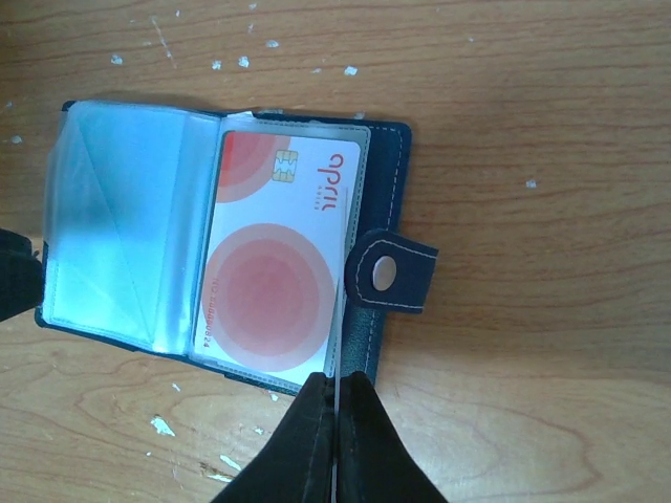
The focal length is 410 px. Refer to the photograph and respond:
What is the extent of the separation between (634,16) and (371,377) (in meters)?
0.143

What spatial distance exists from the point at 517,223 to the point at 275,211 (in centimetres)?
8.3

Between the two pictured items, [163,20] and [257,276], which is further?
[163,20]

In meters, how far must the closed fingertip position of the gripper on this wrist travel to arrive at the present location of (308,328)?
0.048

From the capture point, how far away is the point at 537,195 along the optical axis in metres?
0.134

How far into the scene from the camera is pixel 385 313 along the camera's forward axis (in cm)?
14.5

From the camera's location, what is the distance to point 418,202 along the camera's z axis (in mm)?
144

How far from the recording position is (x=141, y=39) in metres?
0.177

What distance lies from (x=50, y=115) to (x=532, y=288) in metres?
0.221

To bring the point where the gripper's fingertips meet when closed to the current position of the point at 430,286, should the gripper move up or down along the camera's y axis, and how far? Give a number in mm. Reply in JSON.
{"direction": "up", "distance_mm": 20}

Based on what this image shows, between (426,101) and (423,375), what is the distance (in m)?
0.096

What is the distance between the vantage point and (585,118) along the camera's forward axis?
0.425ft

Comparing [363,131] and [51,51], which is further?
[51,51]

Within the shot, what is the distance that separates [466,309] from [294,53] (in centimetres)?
11.5

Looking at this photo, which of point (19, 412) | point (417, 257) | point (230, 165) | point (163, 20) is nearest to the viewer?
point (417, 257)

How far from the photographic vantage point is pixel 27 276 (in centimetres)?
13.2

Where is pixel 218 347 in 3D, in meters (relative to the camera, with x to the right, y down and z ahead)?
(-0.044, 0.037, 0.154)

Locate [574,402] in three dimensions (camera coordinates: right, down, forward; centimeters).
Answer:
(7.7, 4.9, 13.1)

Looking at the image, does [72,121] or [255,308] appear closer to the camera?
[255,308]

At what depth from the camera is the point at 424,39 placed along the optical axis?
0.144 m

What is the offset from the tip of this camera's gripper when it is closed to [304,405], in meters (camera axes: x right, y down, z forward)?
(-0.007, -0.005, -0.023)

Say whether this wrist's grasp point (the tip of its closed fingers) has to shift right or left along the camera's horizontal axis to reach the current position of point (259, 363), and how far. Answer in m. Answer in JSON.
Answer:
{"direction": "left", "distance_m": 0.029}

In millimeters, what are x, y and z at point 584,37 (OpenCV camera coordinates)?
(80, -68, 129)

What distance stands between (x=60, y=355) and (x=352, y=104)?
175 millimetres

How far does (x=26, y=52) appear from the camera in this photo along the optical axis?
0.196m

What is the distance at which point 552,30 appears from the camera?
0.132 m

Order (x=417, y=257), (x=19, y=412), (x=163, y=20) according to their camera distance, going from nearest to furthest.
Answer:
(x=417, y=257)
(x=163, y=20)
(x=19, y=412)
